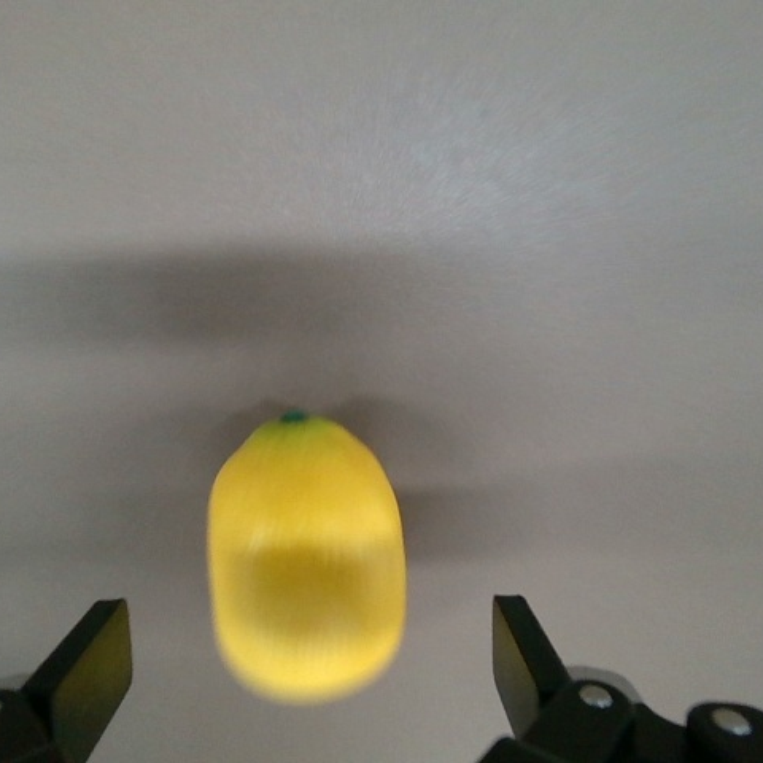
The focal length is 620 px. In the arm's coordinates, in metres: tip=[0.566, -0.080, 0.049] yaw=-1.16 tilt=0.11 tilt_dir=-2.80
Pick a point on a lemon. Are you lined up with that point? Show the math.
Lemon: at (307, 558)
Where the gripper would land: (311, 607)
Error right in the image ≈ -0.001 m
Error up in the image ≈ 0.013 m
Image right, in the arm's axes = (cos(yaw), sin(yaw)) = (cos(-1.16), sin(-1.16)) = (0.399, -0.917)
Image up, in the arm's axes = (-sin(yaw), cos(yaw)) = (0.917, 0.399)
Move = error right * image right + error up * image up = -0.001 * (0.399, -0.917) + 0.013 * (0.917, 0.399) = (0.012, 0.006) m
New position = tip + move = (0.566, -0.080) + (0.012, 0.006) = (0.578, -0.074) m
Length of the move = sqrt(0.012^2 + 0.006^2) = 0.013 m
Lined up (within 0.02 m)? 0.013 < 0.02, so yes
